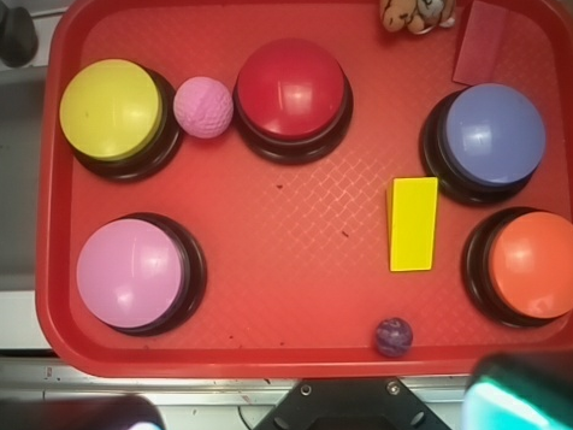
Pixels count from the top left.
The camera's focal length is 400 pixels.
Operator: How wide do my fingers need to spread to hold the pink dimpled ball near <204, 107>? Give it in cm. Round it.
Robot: Somewhere near 4 cm.
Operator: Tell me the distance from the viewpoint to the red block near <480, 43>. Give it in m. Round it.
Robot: That's 0.29 m.
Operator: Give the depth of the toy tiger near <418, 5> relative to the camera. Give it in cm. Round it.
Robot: Roughly 28 cm.
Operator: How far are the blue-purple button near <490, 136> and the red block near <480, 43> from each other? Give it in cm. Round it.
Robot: Roughly 9 cm in a straight line.
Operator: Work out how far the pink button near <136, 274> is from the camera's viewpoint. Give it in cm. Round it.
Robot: About 25 cm from the camera.
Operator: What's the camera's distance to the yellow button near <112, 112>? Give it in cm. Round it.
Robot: The yellow button near <112, 112> sits about 26 cm away.
